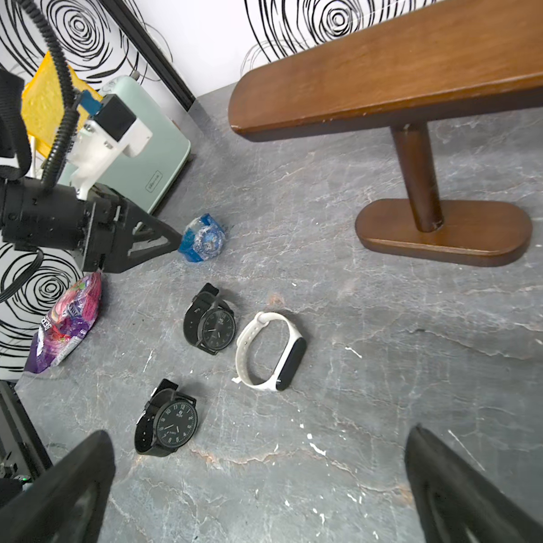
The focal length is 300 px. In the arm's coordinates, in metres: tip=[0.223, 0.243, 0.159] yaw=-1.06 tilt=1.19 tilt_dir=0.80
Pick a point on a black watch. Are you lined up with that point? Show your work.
Black watch: pixel (209, 319)
Spot straight below the gripper: (395, 479)
Gap right in the image ≈ -0.139 m
Gap up in the image ≈ 0.126 m
Image right, in the arm's axes = (cos(yaw), sin(yaw)) = (cos(-1.06), sin(-1.06)) = (0.489, -0.872)
Image up, in the arm's axes = (-sin(yaw), cos(yaw)) = (0.872, 0.489)
Move = gap right · image right + gap up · image up = -0.139 · (0.489, -0.872) + 0.126 · (0.872, 0.489) = (0.042, 0.183) m
Target = tip + move = (0.223, 0.243) + (0.042, 0.183) = (0.265, 0.426) m
Length of the move = √(0.042² + 0.183²) = 0.188 m
Lined up (within 0.02 m)? 0.188 ≥ 0.02, so no
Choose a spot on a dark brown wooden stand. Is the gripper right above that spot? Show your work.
Dark brown wooden stand: pixel (471, 232)
Spot straight below the gripper: (395, 479)
Gap right in the image ≈ 0.093 m
Gap up in the image ≈ 0.141 m
Image right, in the arm's axes = (cos(yaw), sin(yaw)) = (cos(-1.06), sin(-1.06)) = (0.489, -0.872)
Image up, in the arm's axes = (-sin(yaw), cos(yaw)) = (0.872, 0.489)
Move = gap right · image right + gap up · image up = 0.093 · (0.489, -0.872) + 0.141 · (0.872, 0.489) = (0.168, -0.012) m
Target = tip + move = (0.223, 0.243) + (0.168, -0.012) = (0.391, 0.231) m
Length of the move = √(0.168² + (-0.012)²) = 0.168 m
Lined up (within 0.02 m)? 0.168 ≥ 0.02, so no
